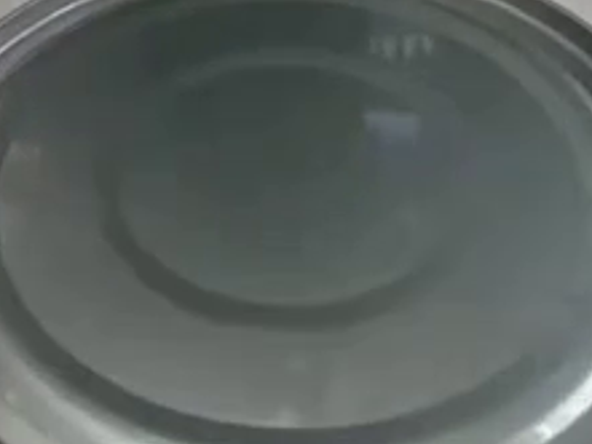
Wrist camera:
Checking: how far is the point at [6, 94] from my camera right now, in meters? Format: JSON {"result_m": 0.099}
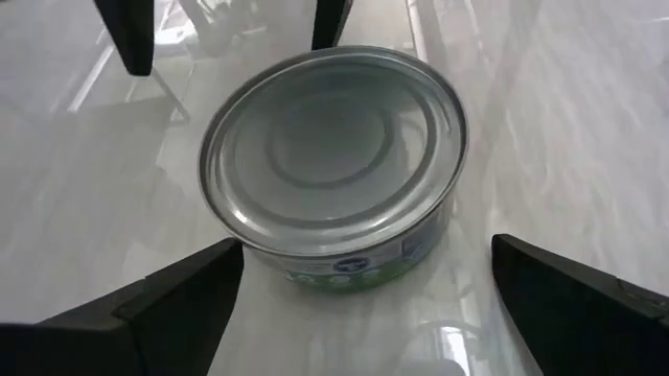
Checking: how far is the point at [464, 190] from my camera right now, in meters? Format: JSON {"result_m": 0.117}
